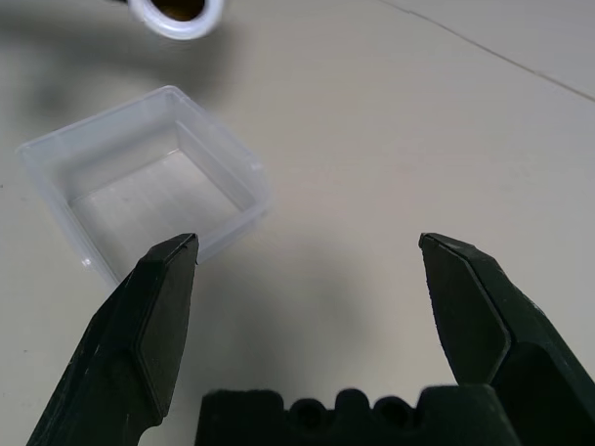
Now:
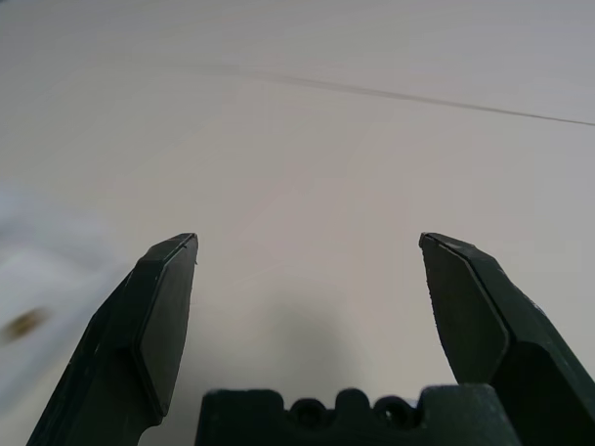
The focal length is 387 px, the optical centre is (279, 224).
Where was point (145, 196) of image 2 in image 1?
[291, 140]
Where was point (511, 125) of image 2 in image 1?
out of view
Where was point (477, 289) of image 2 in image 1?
on the gripper
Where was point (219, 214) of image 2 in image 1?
[358, 184]
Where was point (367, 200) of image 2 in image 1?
[517, 224]
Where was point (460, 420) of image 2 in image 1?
on the gripper
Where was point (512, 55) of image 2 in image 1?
out of view
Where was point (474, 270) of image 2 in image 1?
on the gripper
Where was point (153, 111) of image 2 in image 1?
[316, 50]
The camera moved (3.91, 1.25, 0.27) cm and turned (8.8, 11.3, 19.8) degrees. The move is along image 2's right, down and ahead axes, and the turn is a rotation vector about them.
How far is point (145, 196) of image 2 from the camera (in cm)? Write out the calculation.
Same point in image 1: (291, 140)
Lens distortion: small
Corrected for the turn = (291, 140) rotated by (-8.8, -11.3, -19.8) degrees = (197, 213)
Shift in x = 197 - 145 = 52 px
Pixels from centre = 197 - 279 = -82 px
Depth = (focal length * move right - pixels from centre * move ahead) / shift = (387 * 3.91 - (-82) * 0.27) / 52 = (1513.17 - (-22.14)) / 52 = 1535.31 / 52 = 29.5 cm
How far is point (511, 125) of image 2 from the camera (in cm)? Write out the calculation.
Same point in image 1: out of view, so can't triangulate
Depth ≈ 33.1 cm
